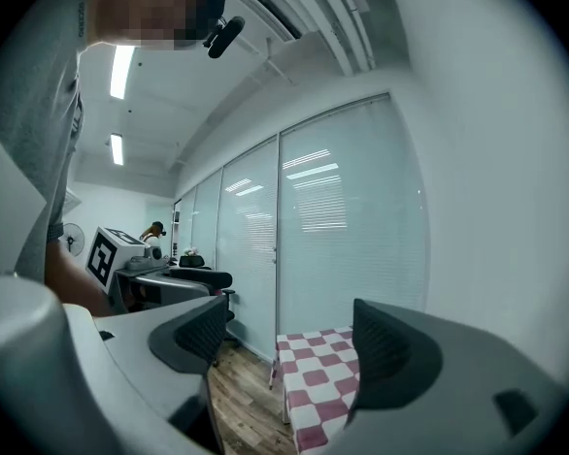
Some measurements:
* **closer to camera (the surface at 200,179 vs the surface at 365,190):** The surface at 365,190.
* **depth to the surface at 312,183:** 43.4 inches.
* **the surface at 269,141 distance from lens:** 56.9 inches.
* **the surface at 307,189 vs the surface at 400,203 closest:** The surface at 400,203.
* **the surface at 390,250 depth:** 29.1 inches.
